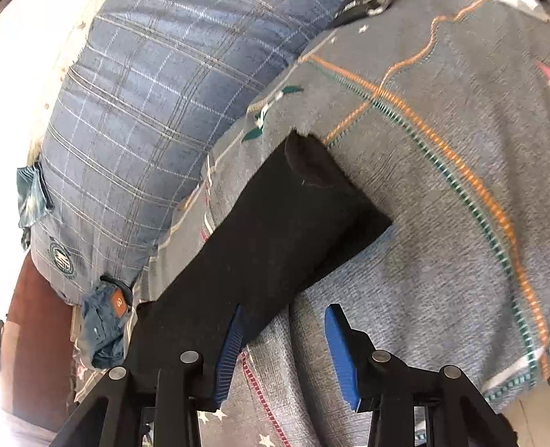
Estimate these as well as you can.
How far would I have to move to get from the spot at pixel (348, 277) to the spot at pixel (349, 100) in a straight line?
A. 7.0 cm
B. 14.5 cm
B

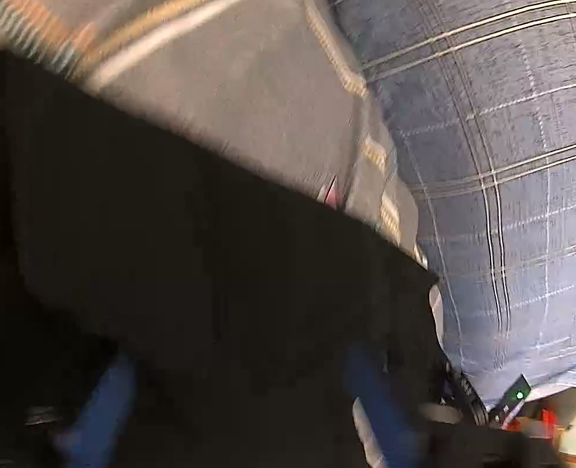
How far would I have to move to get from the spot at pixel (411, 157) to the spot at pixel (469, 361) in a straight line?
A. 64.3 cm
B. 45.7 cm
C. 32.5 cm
B

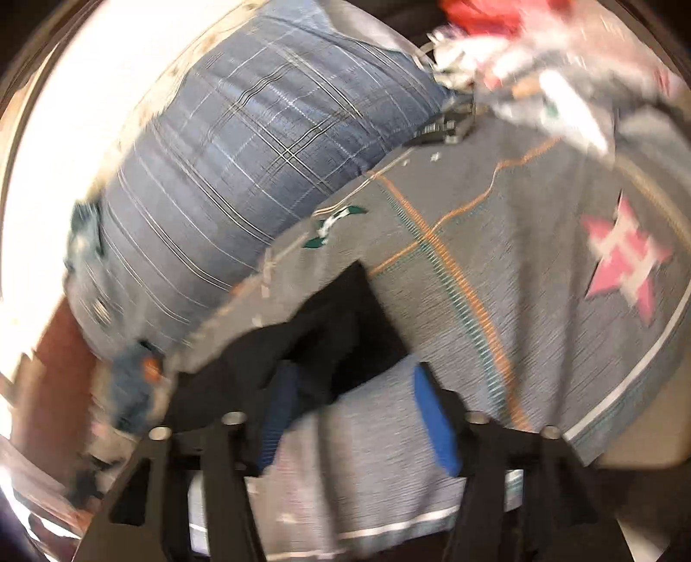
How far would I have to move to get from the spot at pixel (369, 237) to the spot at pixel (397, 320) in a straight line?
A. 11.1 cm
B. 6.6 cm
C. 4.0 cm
A

